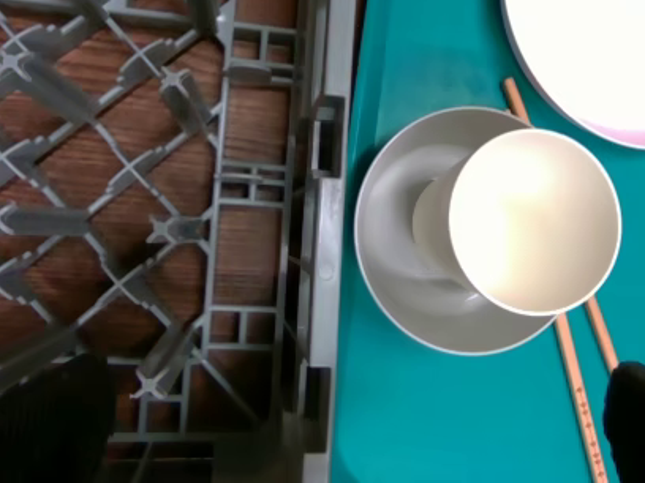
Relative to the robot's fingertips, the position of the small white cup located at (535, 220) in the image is higher.
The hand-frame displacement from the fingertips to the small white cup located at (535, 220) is 7 cm right, 3 cm down and 12 cm forward.
